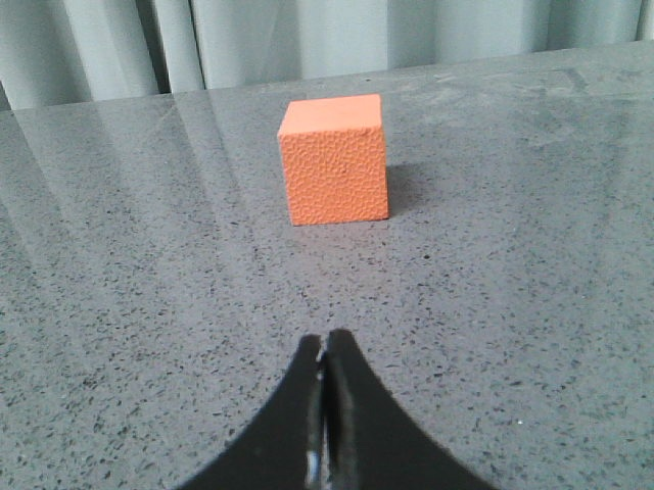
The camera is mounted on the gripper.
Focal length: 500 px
- estimated width of the orange cube @ [332, 145]: 5.8 cm
